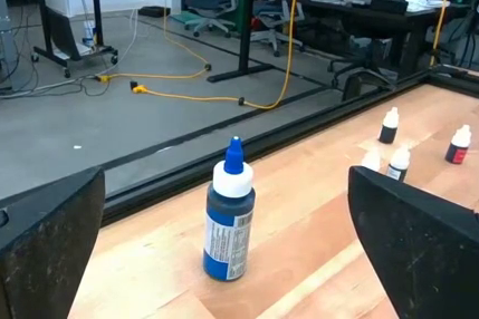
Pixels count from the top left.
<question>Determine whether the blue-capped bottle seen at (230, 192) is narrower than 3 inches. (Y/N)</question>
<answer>Y</answer>
